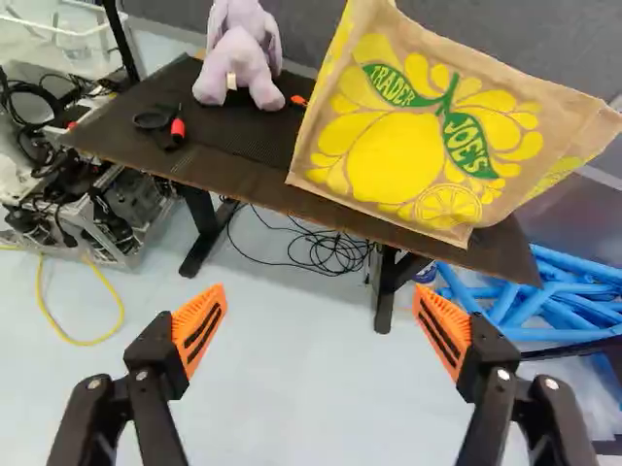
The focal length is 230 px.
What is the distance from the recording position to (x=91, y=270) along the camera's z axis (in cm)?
94.1

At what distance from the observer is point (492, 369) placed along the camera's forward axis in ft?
0.358

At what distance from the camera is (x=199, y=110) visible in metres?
0.611

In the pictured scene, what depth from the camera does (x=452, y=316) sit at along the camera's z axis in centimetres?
13.9

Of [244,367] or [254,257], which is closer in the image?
[244,367]

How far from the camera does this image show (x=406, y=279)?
0.956 m

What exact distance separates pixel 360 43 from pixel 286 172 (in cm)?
27.9

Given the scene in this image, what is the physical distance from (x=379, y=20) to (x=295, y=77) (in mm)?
577

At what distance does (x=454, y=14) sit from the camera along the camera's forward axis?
0.675 m

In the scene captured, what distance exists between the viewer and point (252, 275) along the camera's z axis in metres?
1.060

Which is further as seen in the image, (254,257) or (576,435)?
(254,257)

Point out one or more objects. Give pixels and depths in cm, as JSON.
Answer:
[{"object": "dark table", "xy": [233, 180], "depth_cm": 50.2}]

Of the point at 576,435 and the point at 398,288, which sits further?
the point at 398,288

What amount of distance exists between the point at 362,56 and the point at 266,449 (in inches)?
41.79

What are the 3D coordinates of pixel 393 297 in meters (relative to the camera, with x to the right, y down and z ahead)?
(0.333, 0.252, 1.062)

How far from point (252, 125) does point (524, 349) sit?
4.863 ft

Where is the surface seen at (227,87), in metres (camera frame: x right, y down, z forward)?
(-0.254, -0.426, 0.630)

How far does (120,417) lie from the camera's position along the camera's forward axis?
0.345ft
